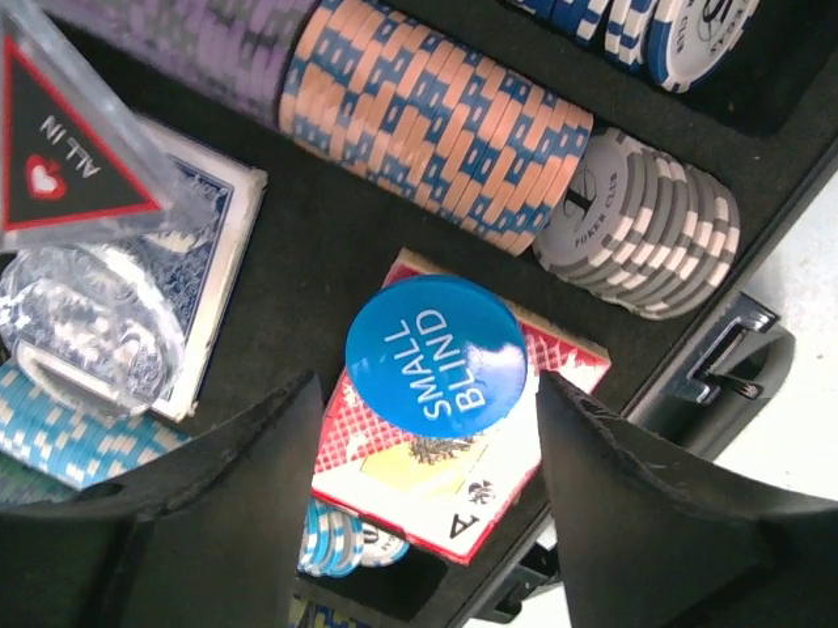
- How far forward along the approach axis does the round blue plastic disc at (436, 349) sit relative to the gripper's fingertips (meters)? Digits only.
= 0.007
